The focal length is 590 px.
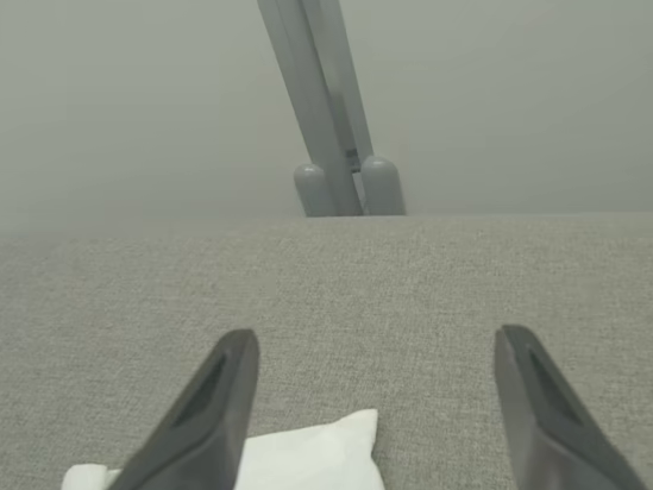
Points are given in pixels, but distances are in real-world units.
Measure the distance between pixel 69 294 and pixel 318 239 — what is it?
0.147 metres

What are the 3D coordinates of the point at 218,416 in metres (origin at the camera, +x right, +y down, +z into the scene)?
(-0.016, 0.026, 0.086)

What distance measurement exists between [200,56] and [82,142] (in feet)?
0.694

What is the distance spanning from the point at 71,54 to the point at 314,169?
0.898 feet

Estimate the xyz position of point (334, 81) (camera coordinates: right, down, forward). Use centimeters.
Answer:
(0.8, -15.2, 56.5)

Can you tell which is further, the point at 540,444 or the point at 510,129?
the point at 510,129

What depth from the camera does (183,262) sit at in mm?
348

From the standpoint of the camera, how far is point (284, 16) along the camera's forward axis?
1.768ft

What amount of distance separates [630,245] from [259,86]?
40.7 centimetres

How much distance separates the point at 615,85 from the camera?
0.477 m

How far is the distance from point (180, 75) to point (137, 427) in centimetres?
43.6

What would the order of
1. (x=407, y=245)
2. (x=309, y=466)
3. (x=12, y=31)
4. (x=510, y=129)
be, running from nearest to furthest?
1. (x=309, y=466)
2. (x=407, y=245)
3. (x=510, y=129)
4. (x=12, y=31)

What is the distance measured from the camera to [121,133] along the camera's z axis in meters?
0.679

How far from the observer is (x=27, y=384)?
0.295 metres

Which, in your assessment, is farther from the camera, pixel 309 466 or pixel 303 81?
pixel 303 81

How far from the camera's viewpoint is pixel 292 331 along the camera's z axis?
27.7cm

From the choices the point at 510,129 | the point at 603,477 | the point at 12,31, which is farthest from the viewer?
the point at 12,31

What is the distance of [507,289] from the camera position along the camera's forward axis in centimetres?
26.3

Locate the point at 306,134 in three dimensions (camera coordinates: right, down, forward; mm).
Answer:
(-20, -109, 603)

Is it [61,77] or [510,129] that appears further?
[61,77]

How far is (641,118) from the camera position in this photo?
1.593ft

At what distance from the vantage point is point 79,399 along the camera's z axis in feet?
0.914

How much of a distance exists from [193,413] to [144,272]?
274 mm
